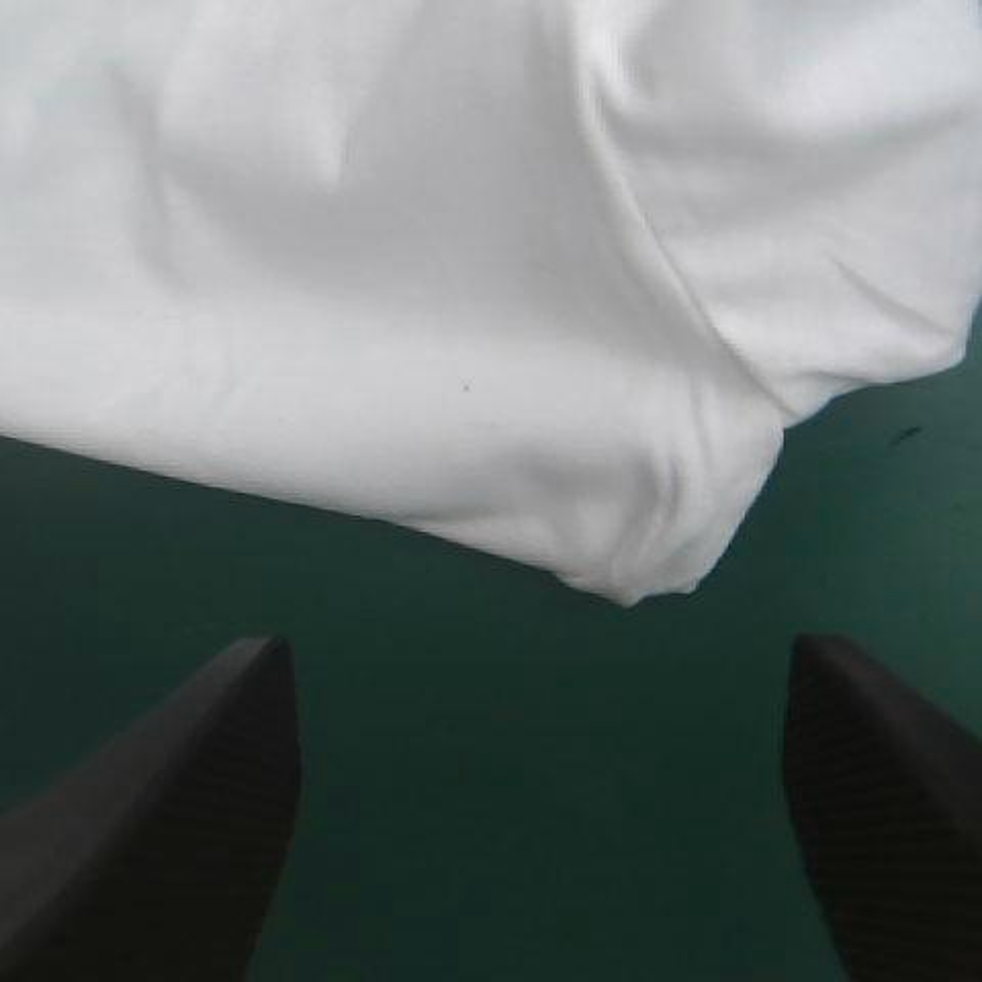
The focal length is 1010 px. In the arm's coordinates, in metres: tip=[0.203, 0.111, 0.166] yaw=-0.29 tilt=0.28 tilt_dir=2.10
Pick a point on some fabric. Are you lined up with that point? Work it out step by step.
Fabric: at (504, 277)
Going straight down, the gripper lands at: (612, 542)
Offset right in the picture ≈ -0.024 m
Offset up in the picture ≈ 0.051 m
Picture right, in the arm's axes = (cos(yaw), sin(yaw)) = (cos(-0.29), sin(-0.29)) = (0.958, -0.286)
Picture up, in the arm's axes = (-sin(yaw), cos(yaw)) = (0.286, 0.958)
Move = offset right × picture right + offset up × picture up = -0.024 × (0.958, -0.286) + 0.051 × (0.286, 0.958) = (-0.008, 0.056) m
Target = tip + move = (0.203, 0.111) + (-0.008, 0.056) = (0.195, 0.167) m
Length of the move = √((-0.008)² + 0.056²) = 0.057 m
Lined up (within 0.02 m)? 0.057 ≥ 0.02, so no
